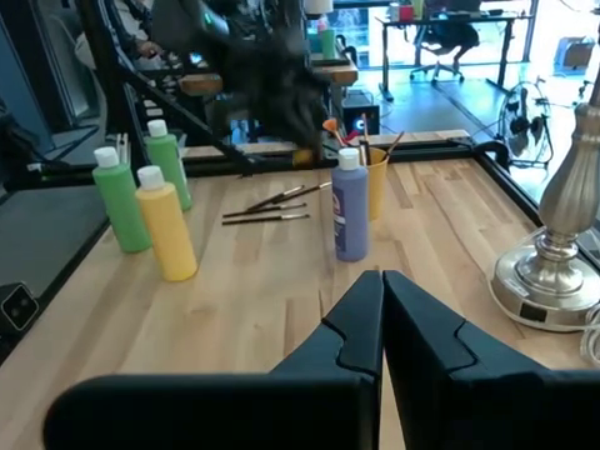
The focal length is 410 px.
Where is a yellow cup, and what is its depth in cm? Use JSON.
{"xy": [379, 166], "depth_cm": 64.0}
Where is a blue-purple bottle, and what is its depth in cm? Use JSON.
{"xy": [350, 183], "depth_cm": 53.2}
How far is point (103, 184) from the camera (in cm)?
57.1
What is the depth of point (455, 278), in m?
0.559
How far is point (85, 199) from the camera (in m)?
2.537
